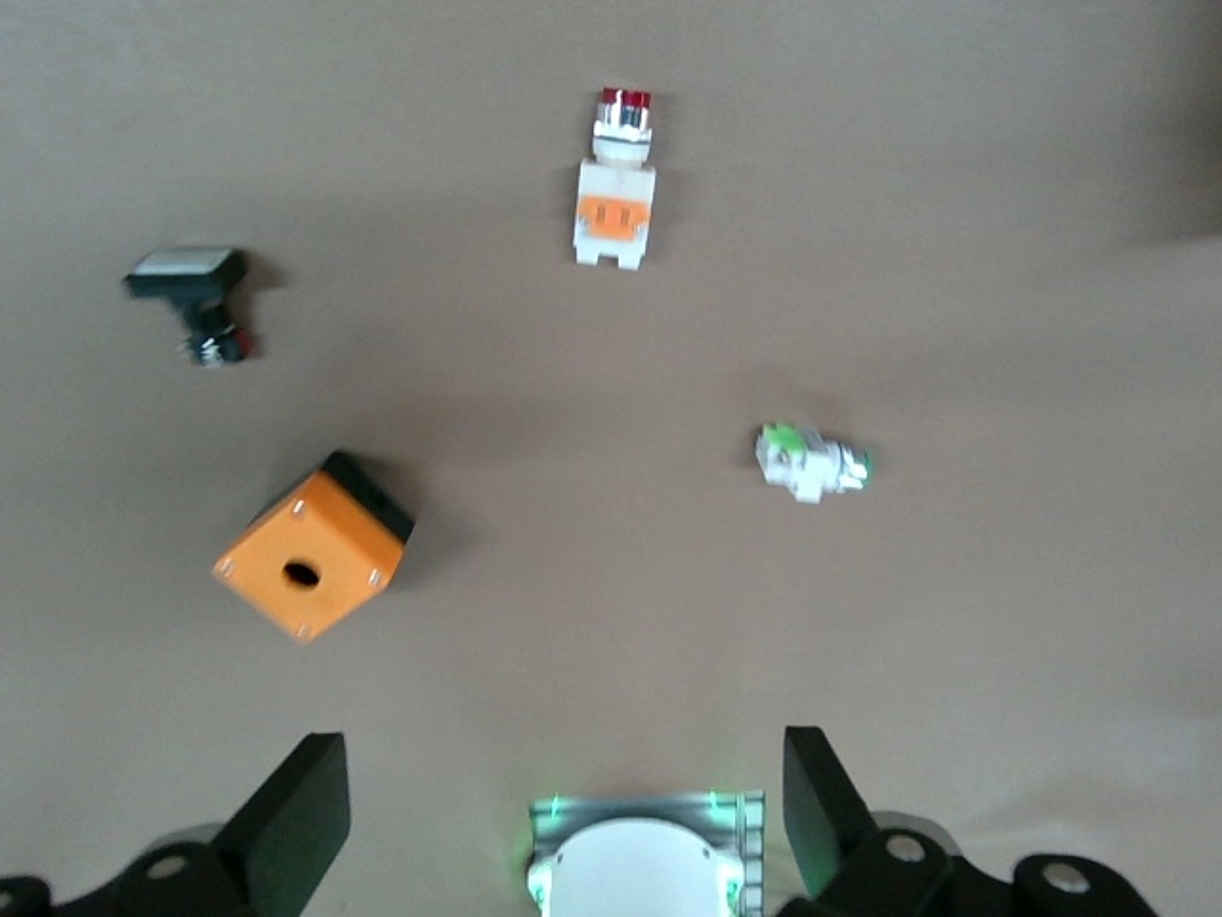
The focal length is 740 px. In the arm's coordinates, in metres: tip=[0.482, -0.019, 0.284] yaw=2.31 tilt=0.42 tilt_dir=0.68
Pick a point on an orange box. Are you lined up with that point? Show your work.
Orange box: pixel (319, 553)
Where the gripper would land: (609, 327)
Offset right in the image ≈ -0.163 m
Offset up in the image ≈ -0.108 m
Image right, in the arm's axes = (cos(yaw), sin(yaw)) = (cos(2.31), sin(2.31)) = (-0.674, 0.739)
Image up, in the arm's axes = (-sin(yaw), cos(yaw)) = (-0.739, -0.674)
Move = offset right × image right + offset up × image up = -0.163 × (-0.674, 0.739) + (-0.108) × (-0.739, -0.674) = (0.190, -0.048) m
Target = tip + move = (0.482, -0.019) + (0.190, -0.048) = (0.672, -0.067) m
Length of the move = √(0.190² + (-0.048)²) = 0.196 m
Lined up (within 0.02 m)? 0.196 ≥ 0.02, so no
